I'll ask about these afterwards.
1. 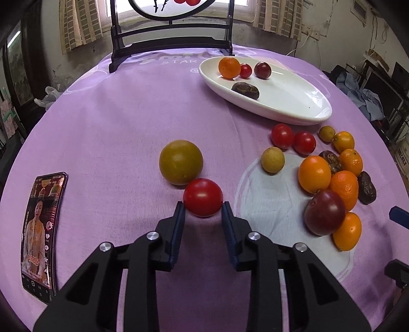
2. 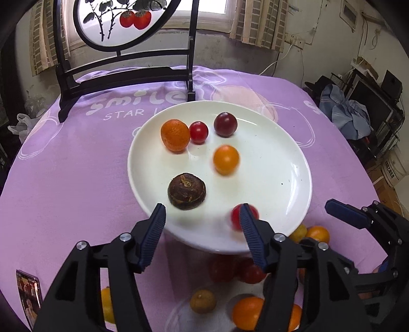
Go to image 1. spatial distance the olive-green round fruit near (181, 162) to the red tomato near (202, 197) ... 3.2cm.
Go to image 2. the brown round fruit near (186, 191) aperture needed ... 4.1cm.
